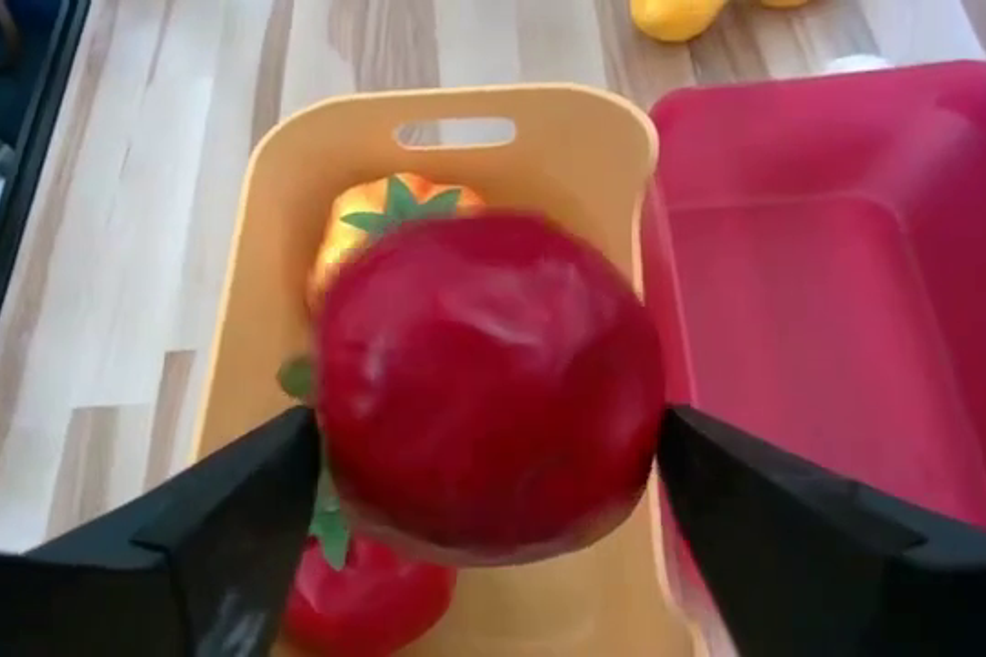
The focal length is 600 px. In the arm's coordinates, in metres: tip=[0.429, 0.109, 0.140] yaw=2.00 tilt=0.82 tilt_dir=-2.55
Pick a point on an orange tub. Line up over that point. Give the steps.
Orange tub: pixel (262, 238)
Where the gripper would land: (492, 434)
Offset right in the picture ≈ -0.082 m
Offset up in the picture ≈ 0.092 m
Picture right, in the arm's axes = (cos(yaw), sin(yaw)) = (cos(2.00), sin(2.00)) = (-0.416, 0.909)
Picture up, in the arm's axes = (-sin(yaw), cos(yaw)) = (-0.909, -0.416)
Move = offset right × picture right + offset up × picture up = -0.082 × (-0.416, 0.909) + 0.092 × (-0.909, -0.416) = (-0.050, -0.113) m
Goal = tip + move = (0.429, 0.109) + (-0.050, -0.113) = (0.379, -0.004) m
Distance to move = √((-0.050)² + (-0.113)²) = 0.124 m
Lined up before the move (within 0.02 m)? 0.124 ≥ 0.02, so no
